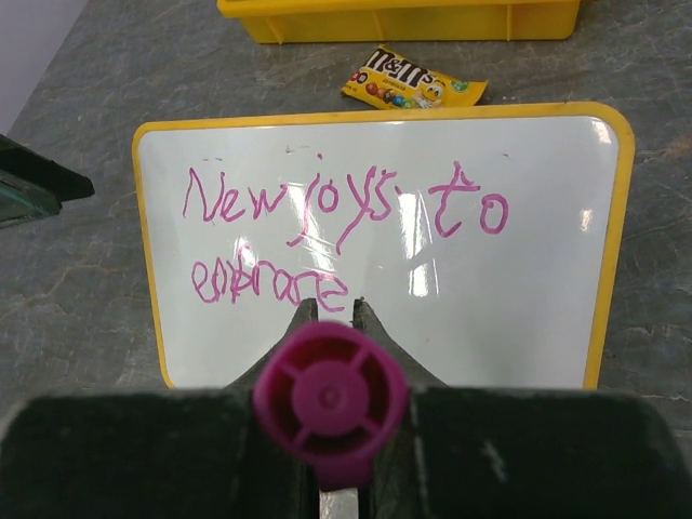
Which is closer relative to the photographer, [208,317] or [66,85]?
[208,317]

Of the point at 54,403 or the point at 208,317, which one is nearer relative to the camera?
the point at 54,403

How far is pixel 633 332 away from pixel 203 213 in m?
0.29

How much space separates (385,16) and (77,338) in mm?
443

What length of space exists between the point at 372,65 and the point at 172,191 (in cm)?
23.0

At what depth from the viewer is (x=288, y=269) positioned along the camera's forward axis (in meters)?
0.26

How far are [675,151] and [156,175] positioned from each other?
1.215ft

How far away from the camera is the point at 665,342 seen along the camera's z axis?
0.26 metres

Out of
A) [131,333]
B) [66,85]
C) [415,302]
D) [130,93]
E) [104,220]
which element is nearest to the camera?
[415,302]

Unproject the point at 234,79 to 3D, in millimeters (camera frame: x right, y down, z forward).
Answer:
(-130, -214, 498)

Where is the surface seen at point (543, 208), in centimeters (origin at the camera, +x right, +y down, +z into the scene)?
(9.2, -2.4, 19.4)

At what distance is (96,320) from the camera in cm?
43.0

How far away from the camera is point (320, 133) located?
23.2 centimetres

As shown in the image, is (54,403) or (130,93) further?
(130,93)

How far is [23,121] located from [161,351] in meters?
0.53

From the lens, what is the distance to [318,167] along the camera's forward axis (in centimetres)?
23.7

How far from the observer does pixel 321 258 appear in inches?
9.88

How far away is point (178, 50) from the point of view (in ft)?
1.84

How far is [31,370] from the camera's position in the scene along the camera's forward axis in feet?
1.43

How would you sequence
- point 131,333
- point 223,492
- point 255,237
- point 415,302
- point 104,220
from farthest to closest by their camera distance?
point 104,220 → point 131,333 → point 255,237 → point 415,302 → point 223,492

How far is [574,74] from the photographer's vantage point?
35.1 cm

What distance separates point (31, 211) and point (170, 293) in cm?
10.6

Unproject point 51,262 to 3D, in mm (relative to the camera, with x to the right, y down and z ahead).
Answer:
(-342, 2, 488)
